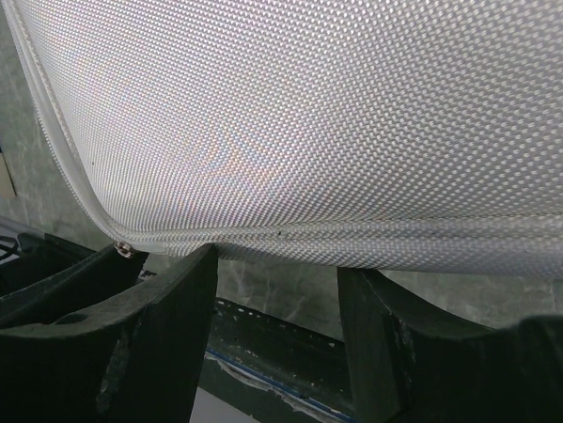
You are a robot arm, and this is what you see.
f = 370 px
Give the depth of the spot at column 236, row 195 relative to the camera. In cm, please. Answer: Roughly 12.3 cm from the viewpoint.
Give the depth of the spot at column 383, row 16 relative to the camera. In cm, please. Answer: Roughly 8.5 cm from the viewpoint.
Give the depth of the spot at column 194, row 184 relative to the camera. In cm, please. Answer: Roughly 13.2 cm from the viewpoint.
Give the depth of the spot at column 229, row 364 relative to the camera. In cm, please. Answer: Roughly 32.8 cm from the viewpoint.
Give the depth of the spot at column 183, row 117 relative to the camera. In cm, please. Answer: Roughly 12.4 cm from the viewpoint.
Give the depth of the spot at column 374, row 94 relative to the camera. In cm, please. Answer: Roughly 9.2 cm from the viewpoint.
